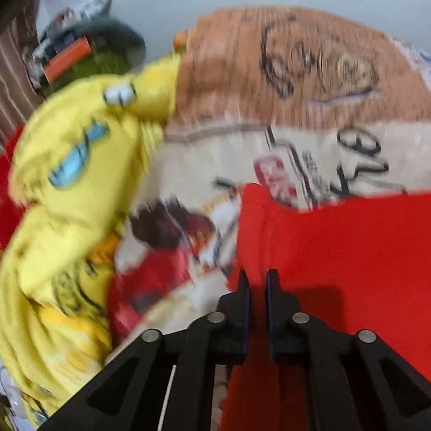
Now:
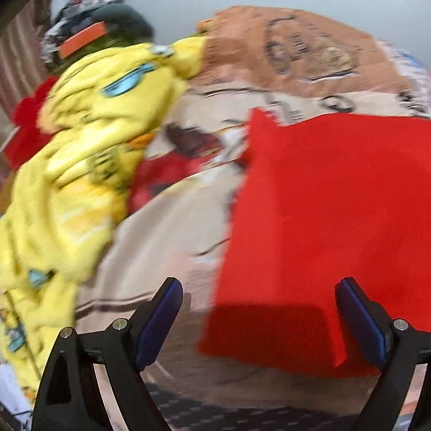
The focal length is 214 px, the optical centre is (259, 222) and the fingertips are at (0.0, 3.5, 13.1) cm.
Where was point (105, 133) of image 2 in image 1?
[61, 246]
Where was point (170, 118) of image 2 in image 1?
[142, 194]
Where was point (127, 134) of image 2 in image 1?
[84, 248]
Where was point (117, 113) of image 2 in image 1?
[69, 216]
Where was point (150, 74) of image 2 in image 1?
[100, 148]
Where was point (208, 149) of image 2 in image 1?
[194, 237]
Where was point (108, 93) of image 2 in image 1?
[56, 180]
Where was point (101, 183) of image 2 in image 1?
[74, 317]
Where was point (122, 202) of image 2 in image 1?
[104, 332]
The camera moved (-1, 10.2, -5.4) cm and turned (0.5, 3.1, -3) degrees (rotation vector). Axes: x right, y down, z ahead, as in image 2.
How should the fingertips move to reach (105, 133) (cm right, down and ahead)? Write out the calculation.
Same point in image 1: (61, 246)
Lens distortion: too large to triangulate
Estimated depth ≈ 16.2 cm
Right of the camera ≈ -15.7 cm
Down from the camera ≈ -9.1 cm
Offset = (right, down, depth) − fingertips = (-15.7, -9.1, 16.2) − (0.0, 3.5, 13.1) = (-15.7, -12.6, 3.1) cm
Would the fingertips close on that exact spot? no
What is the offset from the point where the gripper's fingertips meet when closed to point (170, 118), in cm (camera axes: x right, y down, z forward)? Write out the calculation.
Same point in image 1: (142, 194)
Lens distortion: too large to triangulate
Estimated depth ≈ 23.0 cm
Right of the camera ≈ -11.1 cm
Down from the camera ≈ -13.2 cm
Offset = (right, down, depth) − fingertips = (-11.1, -13.2, 23.0) − (0.0, 3.5, 13.1) = (-11.1, -16.7, 9.9) cm
Would the fingertips close on that exact spot? no
